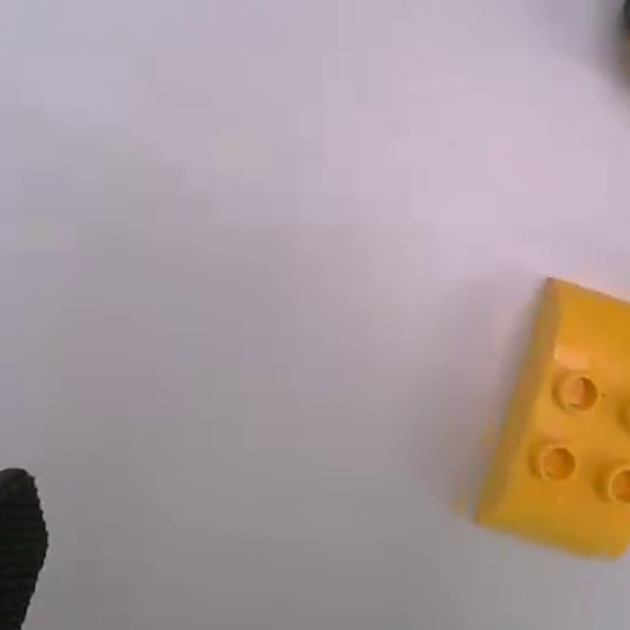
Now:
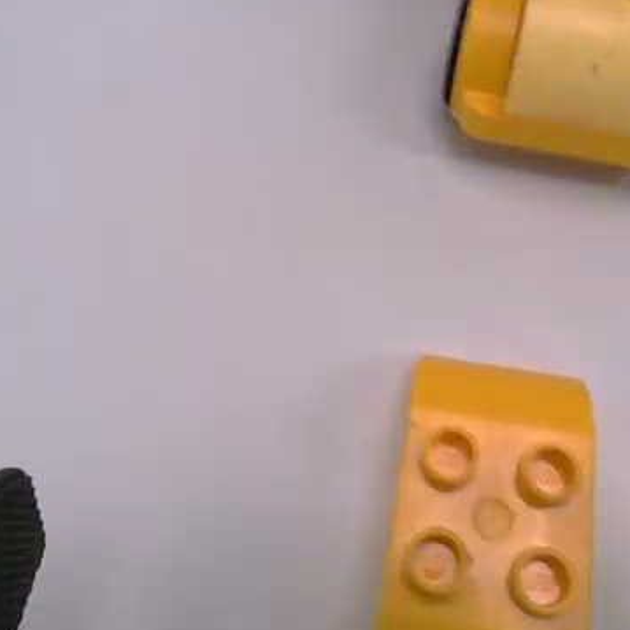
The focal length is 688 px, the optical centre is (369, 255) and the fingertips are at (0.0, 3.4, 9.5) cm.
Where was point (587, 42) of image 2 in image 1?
out of view
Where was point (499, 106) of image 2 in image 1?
out of view
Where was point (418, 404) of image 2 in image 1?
[557, 344]
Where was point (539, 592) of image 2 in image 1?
[620, 492]
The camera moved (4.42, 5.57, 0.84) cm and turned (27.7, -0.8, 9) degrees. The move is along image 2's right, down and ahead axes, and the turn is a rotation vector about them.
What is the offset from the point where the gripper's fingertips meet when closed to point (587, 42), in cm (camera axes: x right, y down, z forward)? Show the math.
In image 1: out of view, so can't triangulate
Estimated depth ~ 13.8 cm
Right of the camera = (x - centre x) * depth / focal length = (587 - 369) * 13.8 / 688 = 4.4 cm
Down from the camera = (y - centre y) * depth / focal length = (42 - 255) * 13.8 / 688 = -4.3 cm
From the fingertips = (right, down, depth) - fingertips = (4.4, -4.3, 13.8) - (0.0, 3.4, 9.5) = (4.4, -7.7, 4.3) cm
Would closing now pinch that exact spot? no
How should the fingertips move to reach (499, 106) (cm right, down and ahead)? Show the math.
In image 1: out of view, so can't triangulate
Estimated depth ~ 15.1 cm
Right of the camera = (x - centre x) * depth / focal length = (499 - 369) * 15.1 / 688 = 2.9 cm
Down from the camera = (y - centre y) * depth / focal length = (106 - 255) * 15.1 / 688 = -3.3 cm
From the fingertips = (right, down, depth) - fingertips = (2.9, -3.3, 15.1) - (0.0, 3.4, 9.5) = (2.9, -6.7, 5.6) cm
Would closing now pinch that exact spot? no
